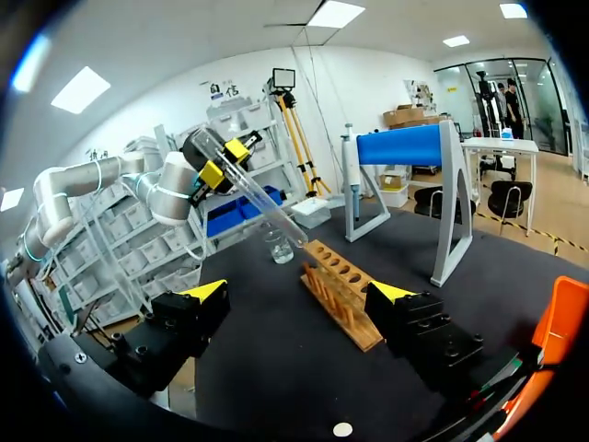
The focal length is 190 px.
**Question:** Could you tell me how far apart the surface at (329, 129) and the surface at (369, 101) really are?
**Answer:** about 106 centimeters

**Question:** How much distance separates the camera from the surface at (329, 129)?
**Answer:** about 264 centimeters

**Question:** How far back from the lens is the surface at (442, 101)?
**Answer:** about 364 centimeters

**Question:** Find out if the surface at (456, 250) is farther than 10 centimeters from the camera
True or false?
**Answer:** true

